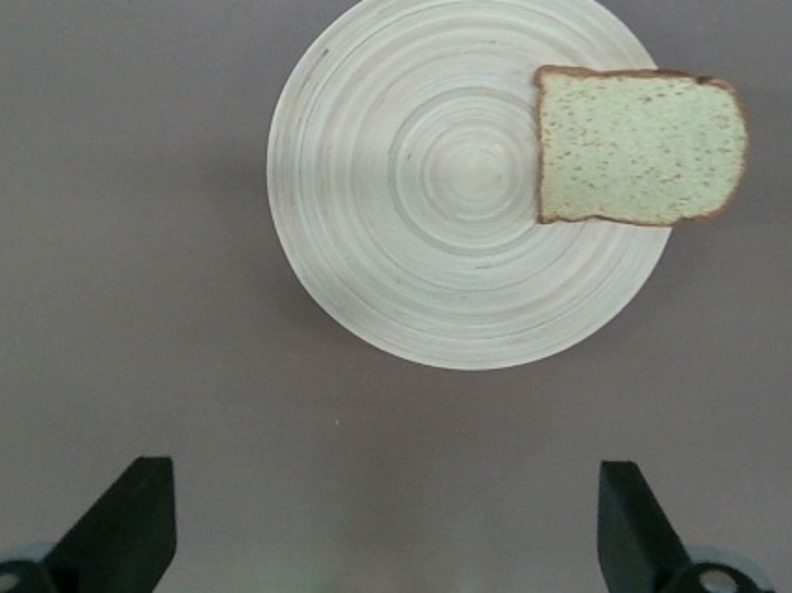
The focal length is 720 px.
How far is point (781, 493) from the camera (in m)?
0.633
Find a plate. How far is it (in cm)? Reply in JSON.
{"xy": [403, 134], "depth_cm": 53.6}
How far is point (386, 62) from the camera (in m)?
0.512
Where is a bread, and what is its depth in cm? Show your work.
Position in the image: (642, 147)
Endpoints: (539, 143), (745, 151)
Size in the image = sqrt((745 - 539)**2 + (151 - 143)**2) = 206 px
Physical size ~ 13.9 cm
Depth = focal length * physical size / size in the image = 720 * 13.9 / 206 = 48.6 cm
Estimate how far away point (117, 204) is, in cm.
56.1
